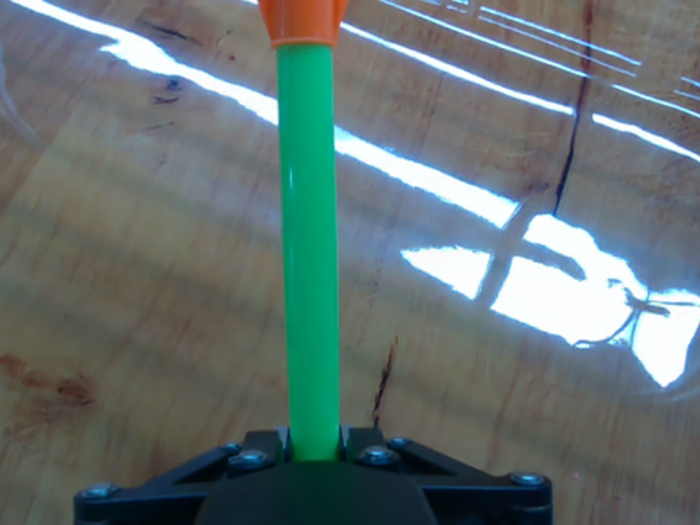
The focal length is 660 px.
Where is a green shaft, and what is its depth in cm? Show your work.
Pixel: (302, 59)
Endpoints: (284, 253), (336, 251)
Apparent size = sqrt((336 - 284)^2 + (253 - 251)^2) = 52 px
Physical size ≈ 1.1 cm
Depth = focal length * physical size / apparent size = 660 * 1.1 / 52 = 14.0 cm
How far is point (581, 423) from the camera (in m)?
0.33
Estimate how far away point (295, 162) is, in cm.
13.9
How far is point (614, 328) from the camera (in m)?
0.34
